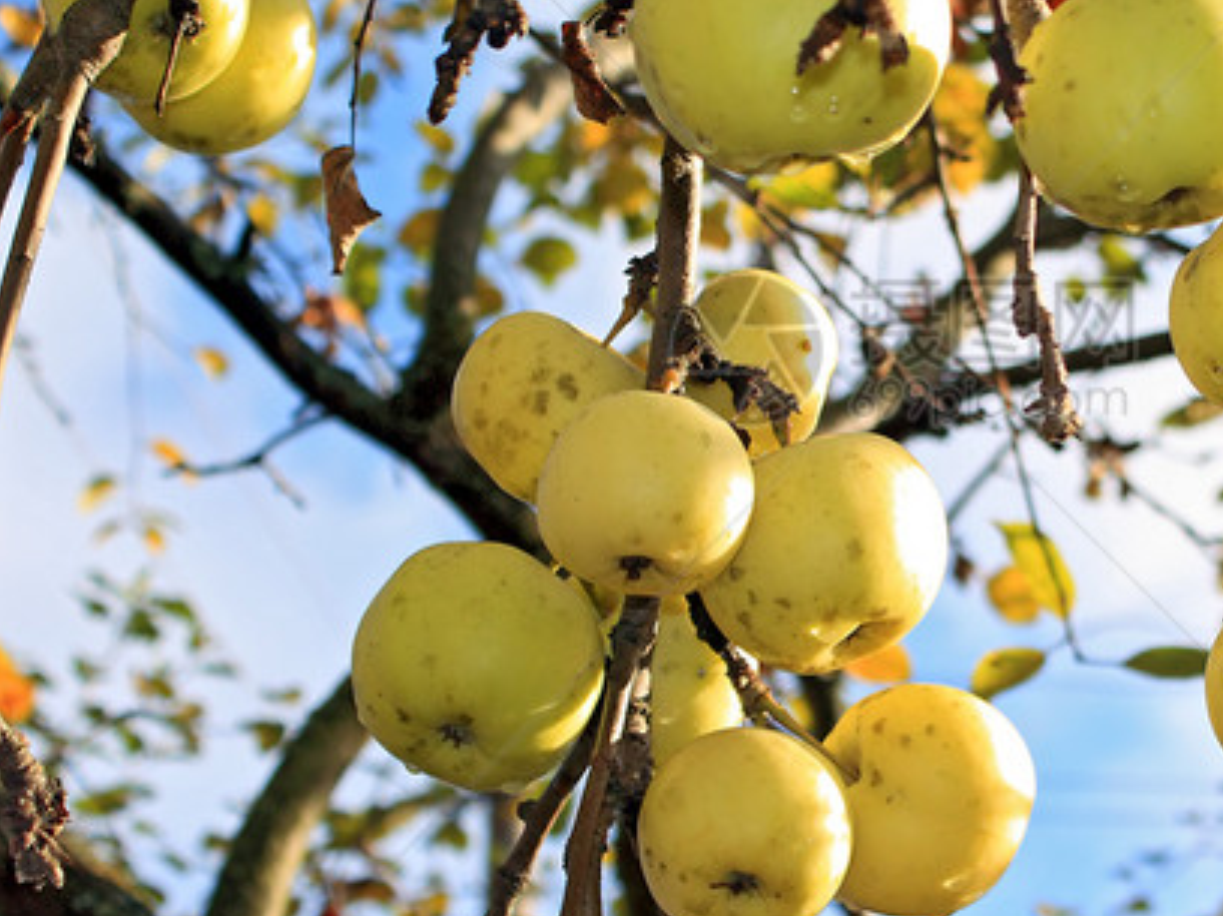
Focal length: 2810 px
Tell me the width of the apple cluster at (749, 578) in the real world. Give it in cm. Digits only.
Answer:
18.3
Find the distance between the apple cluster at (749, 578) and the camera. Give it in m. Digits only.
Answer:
0.682
